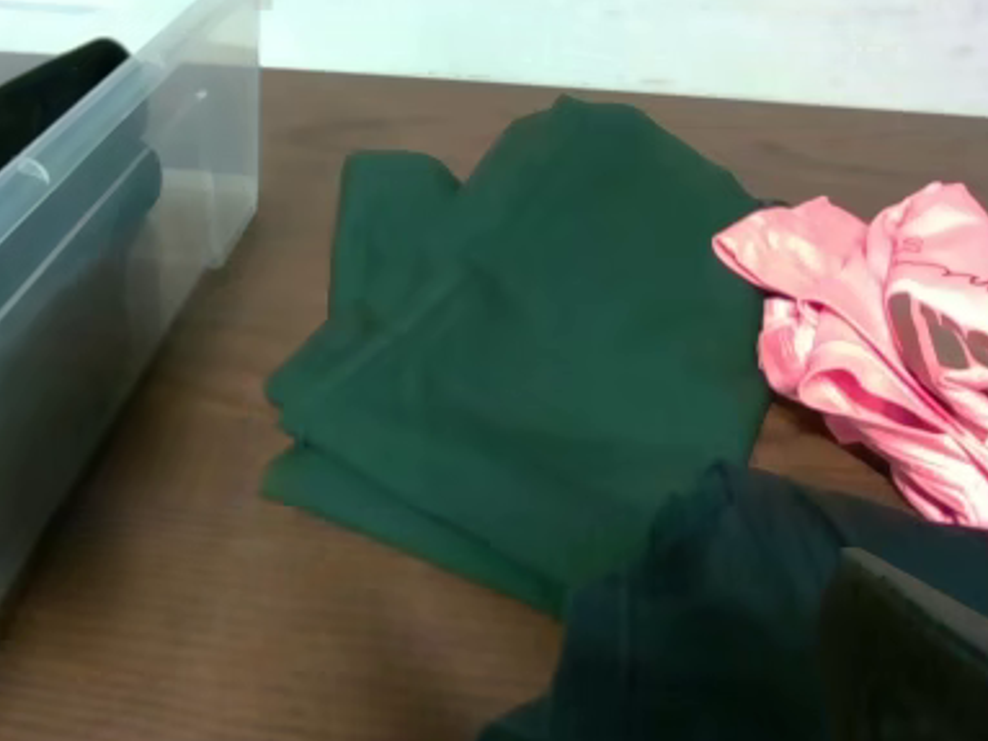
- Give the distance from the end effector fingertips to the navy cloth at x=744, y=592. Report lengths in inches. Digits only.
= 6.5
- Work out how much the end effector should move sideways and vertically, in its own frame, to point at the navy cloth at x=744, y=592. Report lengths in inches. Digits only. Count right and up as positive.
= (3.6, -3.6)
